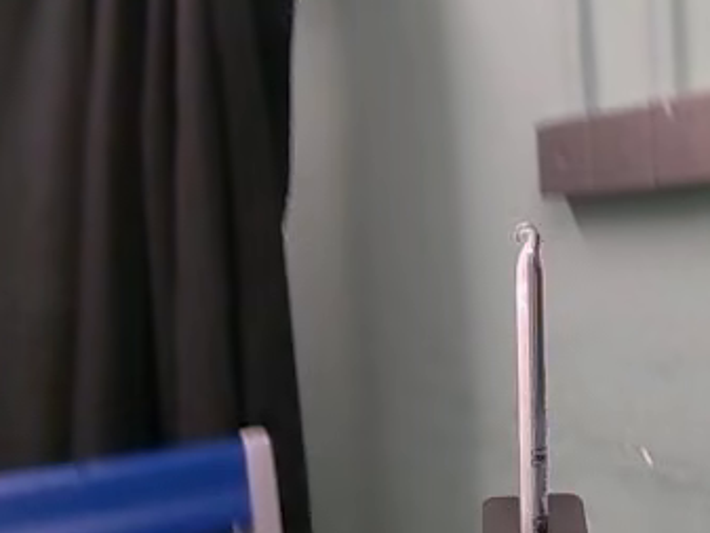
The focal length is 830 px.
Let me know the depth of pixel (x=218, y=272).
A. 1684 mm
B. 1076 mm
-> B. 1076 mm
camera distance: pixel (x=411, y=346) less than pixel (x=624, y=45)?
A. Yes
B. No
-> B. No
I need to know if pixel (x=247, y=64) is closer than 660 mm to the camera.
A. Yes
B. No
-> B. No
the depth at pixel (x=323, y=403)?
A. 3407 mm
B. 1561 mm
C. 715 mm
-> B. 1561 mm
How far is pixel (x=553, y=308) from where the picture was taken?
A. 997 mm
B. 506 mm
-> A. 997 mm
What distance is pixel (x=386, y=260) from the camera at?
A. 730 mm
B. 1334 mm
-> B. 1334 mm
